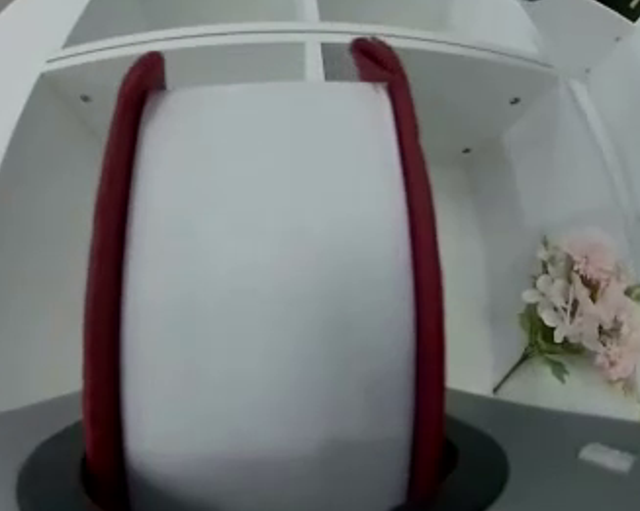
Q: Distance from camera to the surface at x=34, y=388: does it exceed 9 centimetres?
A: yes
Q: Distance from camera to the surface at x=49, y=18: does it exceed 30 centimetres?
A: yes
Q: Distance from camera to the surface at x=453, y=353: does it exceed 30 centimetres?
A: yes
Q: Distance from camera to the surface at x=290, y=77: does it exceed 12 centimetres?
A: yes
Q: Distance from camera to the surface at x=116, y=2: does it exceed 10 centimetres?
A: yes
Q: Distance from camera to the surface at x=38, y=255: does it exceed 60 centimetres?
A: no
